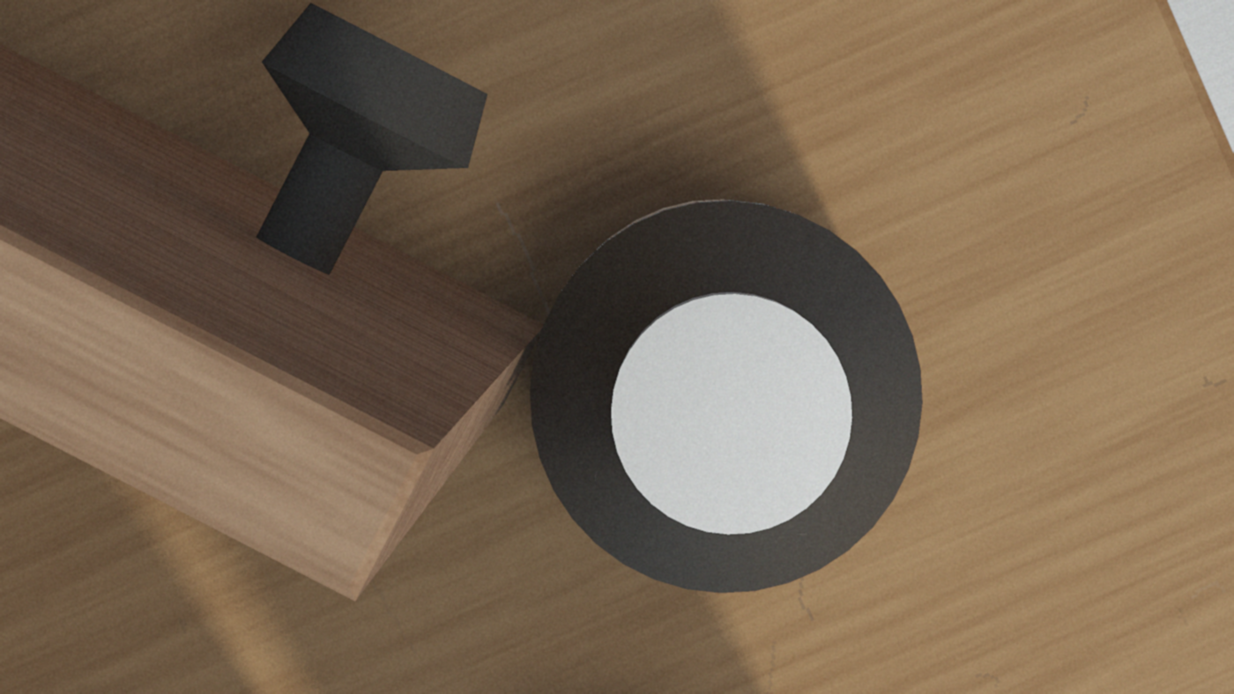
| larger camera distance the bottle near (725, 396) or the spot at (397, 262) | the spot at (397, 262) |
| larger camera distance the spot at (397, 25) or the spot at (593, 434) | the spot at (397, 25) |
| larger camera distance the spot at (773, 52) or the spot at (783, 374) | the spot at (773, 52) |
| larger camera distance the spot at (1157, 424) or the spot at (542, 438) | the spot at (1157, 424) |
